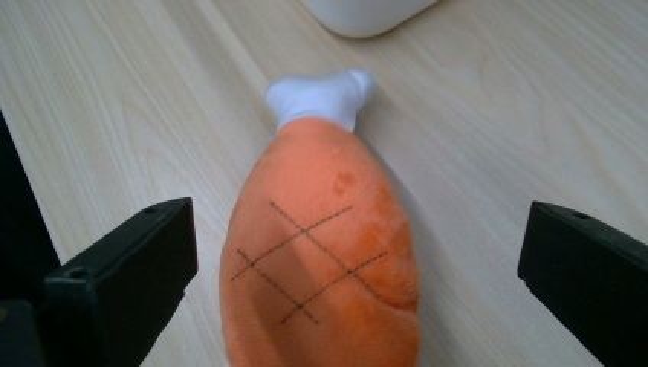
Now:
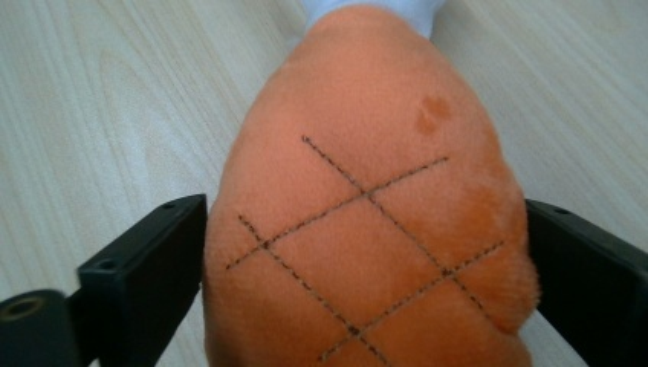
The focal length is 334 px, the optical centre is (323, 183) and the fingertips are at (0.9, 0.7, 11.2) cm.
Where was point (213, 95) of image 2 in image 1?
[222, 173]
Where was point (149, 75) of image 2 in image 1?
[179, 163]
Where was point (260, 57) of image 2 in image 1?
[252, 144]
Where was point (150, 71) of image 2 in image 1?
[180, 160]
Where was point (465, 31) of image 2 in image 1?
[389, 114]
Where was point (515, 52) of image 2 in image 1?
[423, 126]
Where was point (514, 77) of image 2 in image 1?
[423, 142]
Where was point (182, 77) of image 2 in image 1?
[201, 162]
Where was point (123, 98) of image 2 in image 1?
[162, 180]
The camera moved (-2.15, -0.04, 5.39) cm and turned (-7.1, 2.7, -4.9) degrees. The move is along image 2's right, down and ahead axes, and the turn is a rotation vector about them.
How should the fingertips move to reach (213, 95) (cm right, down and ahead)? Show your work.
In image 1: (222, 173)
Lens distortion: small
With the camera's turn undone = (222, 173) rotated by (7.1, -2.7, 4.9) degrees = (206, 121)
Parallax in y = 121 - 95 = 26 px
Pixels from centre = 121 - 183 = -62 px
Depth = (focal length * move down - pixels from centre * move ahead) / parallax = (334 * (-0.04) - (-62) * 5.39) / 26 = (-13.36 - (-334.18)) / 26 = 320.82 / 26 = 12.3 cm
Right of the camera = (x - centre x) * depth / focal length = (213 - 323) * 12.3 / 334 = -4.1 cm
Down from the camera = (y - centre y) * depth / focal length = (95 - 183) * 12.3 / 334 = -3.2 cm
Offset = (right, down, depth) - fingertips = (-4.1, -3.2, 12.3) - (0.9, 0.7, 11.2) = (-5.0, -3.9, 1.1) cm
Between the fingers? no
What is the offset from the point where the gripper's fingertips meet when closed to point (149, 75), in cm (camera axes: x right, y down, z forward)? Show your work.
In image 1: (179, 163)
Lens distortion: small
With the camera's turn undone = (179, 163) rotated by (7.1, -2.7, 4.9) degrees = (161, 107)
Parallax in y = 107 - 75 = 32 px
Pixels from centre = 107 - 183 = -76 px
Depth = (focal length * move down - pixels from centre * move ahead) / parallax = (334 * (-0.04) - (-76) * 5.39) / 32 = (-13.36 - (-409.64)) / 32 = 396.28 / 32 = 12.4 cm
Right of the camera = (x - centre x) * depth / focal length = (149 - 323) * 12.4 / 334 = -6.5 cm
Down from the camera = (y - centre y) * depth / focal length = (75 - 183) * 12.4 / 334 = -4.0 cm
Offset = (right, down, depth) - fingertips = (-6.5, -4.0, 12.4) - (0.9, 0.7, 11.2) = (-7.4, -4.7, 1.2) cm
Between the fingers? no
